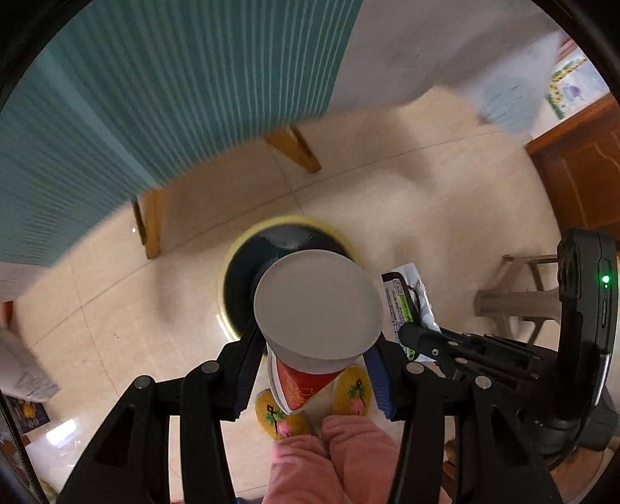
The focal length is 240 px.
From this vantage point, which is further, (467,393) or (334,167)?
(334,167)

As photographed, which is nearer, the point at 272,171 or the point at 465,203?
the point at 272,171

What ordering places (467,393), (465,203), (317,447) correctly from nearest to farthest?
1. (467,393)
2. (317,447)
3. (465,203)

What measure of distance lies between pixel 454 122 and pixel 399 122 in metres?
0.36

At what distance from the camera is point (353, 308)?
0.307ft

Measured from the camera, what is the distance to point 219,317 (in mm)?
561

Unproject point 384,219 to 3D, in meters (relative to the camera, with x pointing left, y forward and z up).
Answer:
(-0.217, 0.659, 0.123)

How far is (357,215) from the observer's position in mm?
646

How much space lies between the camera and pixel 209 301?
562 millimetres

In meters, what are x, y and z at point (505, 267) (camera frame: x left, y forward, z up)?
(-0.817, 0.740, -0.021)

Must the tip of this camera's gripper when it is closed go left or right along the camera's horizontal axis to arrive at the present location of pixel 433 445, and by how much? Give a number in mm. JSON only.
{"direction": "right", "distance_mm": 34}

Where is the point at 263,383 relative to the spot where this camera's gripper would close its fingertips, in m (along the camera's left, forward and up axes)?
(0.119, 0.426, -0.281)

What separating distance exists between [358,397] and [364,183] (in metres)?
0.59

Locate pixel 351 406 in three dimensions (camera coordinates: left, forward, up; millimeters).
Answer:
(-107, 515, -361)

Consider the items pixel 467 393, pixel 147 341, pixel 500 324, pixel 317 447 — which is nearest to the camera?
pixel 467 393

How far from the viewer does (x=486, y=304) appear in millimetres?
645

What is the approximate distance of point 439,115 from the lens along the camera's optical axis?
77.6 centimetres

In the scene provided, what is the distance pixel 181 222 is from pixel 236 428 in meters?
0.59

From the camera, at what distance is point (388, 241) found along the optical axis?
25.71 inches

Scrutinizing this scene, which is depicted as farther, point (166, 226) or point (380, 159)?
point (380, 159)

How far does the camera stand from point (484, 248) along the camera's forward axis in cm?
72.4

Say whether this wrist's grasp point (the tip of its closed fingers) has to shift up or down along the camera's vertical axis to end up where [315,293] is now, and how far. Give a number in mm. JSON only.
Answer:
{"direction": "up", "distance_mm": 22}

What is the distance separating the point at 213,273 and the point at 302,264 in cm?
52.9

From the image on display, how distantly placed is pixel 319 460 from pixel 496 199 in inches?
44.23

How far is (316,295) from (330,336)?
0.058 feet

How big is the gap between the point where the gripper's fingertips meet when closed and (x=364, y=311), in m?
0.05

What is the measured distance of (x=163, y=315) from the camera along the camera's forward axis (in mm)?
536
